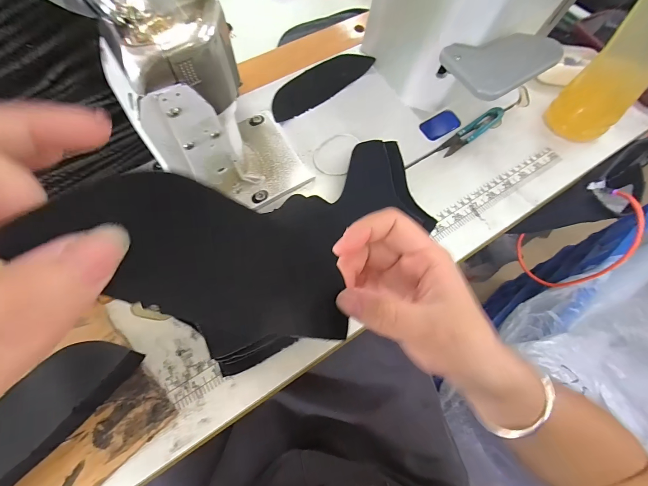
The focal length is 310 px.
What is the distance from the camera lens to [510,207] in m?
0.338

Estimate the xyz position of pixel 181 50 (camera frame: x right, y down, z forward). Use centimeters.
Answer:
(-7.7, -10.5, 16.7)

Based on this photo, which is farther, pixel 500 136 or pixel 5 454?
pixel 500 136

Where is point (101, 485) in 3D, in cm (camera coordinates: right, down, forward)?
(-16.6, 18.2, 23.0)

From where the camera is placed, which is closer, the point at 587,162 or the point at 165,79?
the point at 165,79

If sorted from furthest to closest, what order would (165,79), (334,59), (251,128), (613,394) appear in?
(613,394) → (334,59) → (251,128) → (165,79)

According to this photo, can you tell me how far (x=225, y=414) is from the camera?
0.252 m

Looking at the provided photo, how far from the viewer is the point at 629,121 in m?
0.392

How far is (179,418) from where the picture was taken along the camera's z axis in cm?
25.2

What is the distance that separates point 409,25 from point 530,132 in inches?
7.85

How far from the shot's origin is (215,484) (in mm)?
357

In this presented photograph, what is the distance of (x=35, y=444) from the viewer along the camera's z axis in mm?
207

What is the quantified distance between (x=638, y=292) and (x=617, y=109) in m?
0.555

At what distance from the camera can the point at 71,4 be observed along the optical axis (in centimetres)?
13.8

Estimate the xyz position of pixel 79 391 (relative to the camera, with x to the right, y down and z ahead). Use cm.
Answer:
(-17.5, 10.7, 22.1)

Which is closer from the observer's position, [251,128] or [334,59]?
[251,128]

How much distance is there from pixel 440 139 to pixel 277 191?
0.207m

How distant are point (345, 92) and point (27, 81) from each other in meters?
0.295

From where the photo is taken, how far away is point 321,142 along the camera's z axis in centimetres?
35.6

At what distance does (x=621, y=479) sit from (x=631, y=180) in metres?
0.394

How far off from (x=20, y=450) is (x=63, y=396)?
36mm

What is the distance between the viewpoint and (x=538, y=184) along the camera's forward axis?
35.0cm

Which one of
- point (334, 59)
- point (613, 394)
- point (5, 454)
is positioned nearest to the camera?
point (5, 454)
